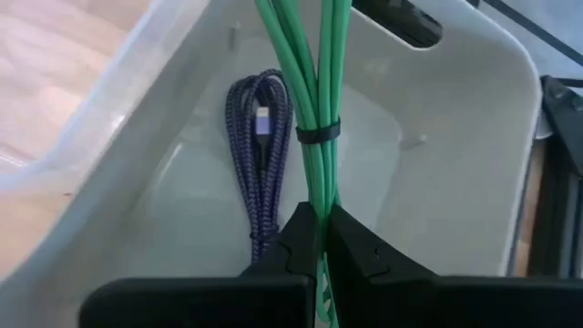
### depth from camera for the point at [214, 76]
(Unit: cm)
Estimated at 16.6 centimeters.

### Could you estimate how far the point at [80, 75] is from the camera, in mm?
Approximately 151 millimeters.

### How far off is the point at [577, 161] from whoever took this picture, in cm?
I'd say 20.5 centimeters.

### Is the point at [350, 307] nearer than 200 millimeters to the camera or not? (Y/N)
Y

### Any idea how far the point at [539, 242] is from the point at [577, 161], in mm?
Roughly 63 millimeters in a straight line.

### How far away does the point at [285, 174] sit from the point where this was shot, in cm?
It's about 17.0 centimeters away.

